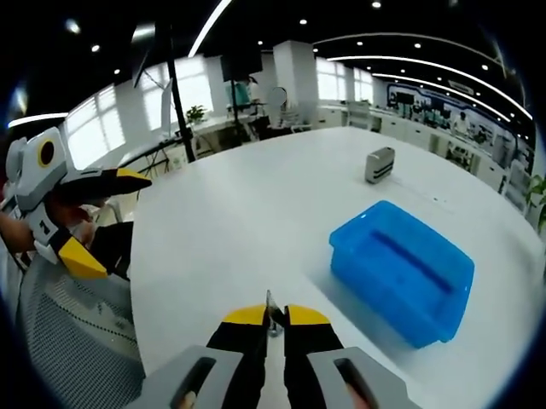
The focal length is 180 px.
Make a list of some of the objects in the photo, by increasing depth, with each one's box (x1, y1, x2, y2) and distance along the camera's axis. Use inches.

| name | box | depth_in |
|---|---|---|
| white cabinet | [380, 116, 406, 141] | 74.5 |
| grey mesh chair | [347, 101, 373, 130] | 88.8 |
| green potted plant | [186, 105, 206, 124] | 92.3 |
| white cabinet | [318, 108, 346, 128] | 112.0 |
| black monitor | [397, 92, 415, 106] | 126.6 |

